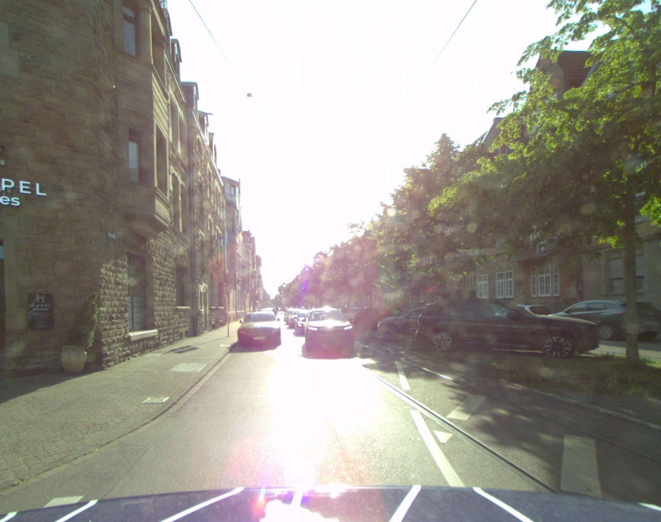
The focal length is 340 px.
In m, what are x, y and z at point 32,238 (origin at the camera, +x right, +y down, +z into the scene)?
(-6.61, -0.51, 7.22)

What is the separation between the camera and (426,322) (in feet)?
36.4

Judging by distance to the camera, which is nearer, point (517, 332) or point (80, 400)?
point (80, 400)

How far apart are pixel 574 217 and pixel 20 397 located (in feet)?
35.7

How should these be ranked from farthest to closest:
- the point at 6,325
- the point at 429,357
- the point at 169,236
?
the point at 169,236 → the point at 429,357 → the point at 6,325

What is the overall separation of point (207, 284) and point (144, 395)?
14942mm

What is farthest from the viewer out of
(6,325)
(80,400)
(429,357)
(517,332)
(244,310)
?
(244,310)

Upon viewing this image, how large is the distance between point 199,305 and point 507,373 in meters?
15.3

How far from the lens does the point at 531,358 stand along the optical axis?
10.1 meters

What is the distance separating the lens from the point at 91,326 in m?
7.16

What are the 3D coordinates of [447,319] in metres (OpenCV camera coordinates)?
(3.53, 1.84, 10.81)

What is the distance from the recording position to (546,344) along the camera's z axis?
9284mm

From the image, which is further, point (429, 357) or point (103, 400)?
point (429, 357)

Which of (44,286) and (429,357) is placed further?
(429,357)

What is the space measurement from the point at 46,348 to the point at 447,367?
9.63 meters

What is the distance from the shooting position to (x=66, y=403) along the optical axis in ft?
18.0

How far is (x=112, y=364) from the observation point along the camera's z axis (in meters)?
8.05

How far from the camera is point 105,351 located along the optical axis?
786 cm

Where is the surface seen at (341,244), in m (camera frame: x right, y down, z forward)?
(0.63, -0.97, 23.81)

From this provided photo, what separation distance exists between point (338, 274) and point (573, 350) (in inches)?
673

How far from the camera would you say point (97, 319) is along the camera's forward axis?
7532 millimetres

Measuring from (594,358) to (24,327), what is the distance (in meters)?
14.5

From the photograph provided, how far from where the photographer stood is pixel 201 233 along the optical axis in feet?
64.2
